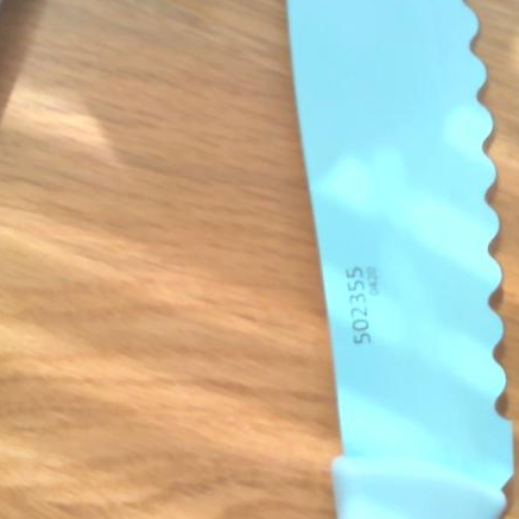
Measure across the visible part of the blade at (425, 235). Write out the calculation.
Real span ≈ 3.5 cm
Opposite edges: (319, 247), (497, 227)
Apparent span = √((497 - 319)² + (247 - 227)²) = 179 px
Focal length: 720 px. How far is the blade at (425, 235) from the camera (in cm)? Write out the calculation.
Distance from the camera = focal length · real span / apparent span = 720 · 3.5 / 179 = 14.1 cm
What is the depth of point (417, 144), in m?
0.141
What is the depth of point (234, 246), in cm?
14.5
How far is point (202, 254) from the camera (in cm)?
14.5
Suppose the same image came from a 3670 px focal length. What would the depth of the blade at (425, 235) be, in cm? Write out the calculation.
Distance from the camera = focal length · real span / apparent span = 3670 · 3.5 / 179 = 71.8 cm
